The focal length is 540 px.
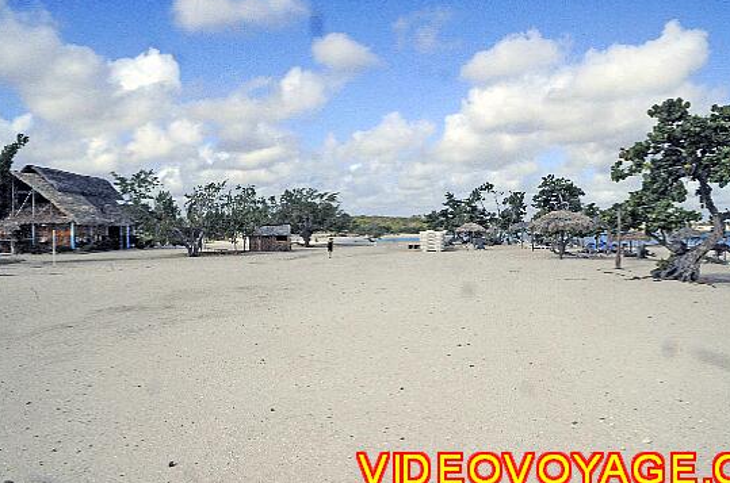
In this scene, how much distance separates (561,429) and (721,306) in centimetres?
901

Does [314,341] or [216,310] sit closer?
[314,341]

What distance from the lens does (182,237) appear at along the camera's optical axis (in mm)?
37646

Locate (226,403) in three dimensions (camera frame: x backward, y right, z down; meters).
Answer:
(-5.22, -1.35, 1.59)

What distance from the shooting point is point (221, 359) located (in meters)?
6.96

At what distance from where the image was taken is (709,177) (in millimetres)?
16265

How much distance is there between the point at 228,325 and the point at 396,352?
358 centimetres

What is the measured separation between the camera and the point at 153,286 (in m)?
16.0

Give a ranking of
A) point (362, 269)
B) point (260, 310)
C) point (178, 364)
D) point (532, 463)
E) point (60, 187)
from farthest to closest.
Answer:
point (60, 187) > point (362, 269) > point (260, 310) > point (178, 364) > point (532, 463)

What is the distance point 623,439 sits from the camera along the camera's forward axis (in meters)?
4.18

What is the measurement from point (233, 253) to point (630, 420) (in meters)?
39.5

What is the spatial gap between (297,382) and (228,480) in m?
2.25

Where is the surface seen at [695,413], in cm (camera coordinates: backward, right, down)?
(-473, 298, 155)

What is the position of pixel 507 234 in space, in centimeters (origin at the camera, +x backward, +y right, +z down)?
(-6443, 1720, -79)

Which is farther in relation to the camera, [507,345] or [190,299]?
[190,299]

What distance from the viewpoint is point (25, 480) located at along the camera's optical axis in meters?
3.71

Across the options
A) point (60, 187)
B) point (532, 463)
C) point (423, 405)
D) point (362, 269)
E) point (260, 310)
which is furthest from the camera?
point (60, 187)

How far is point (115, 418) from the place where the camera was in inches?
192

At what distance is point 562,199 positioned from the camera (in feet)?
145

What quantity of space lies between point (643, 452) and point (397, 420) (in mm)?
1957

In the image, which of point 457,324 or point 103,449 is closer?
point 103,449

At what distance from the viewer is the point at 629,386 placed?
5534 mm

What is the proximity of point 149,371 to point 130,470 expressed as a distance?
8.89 ft
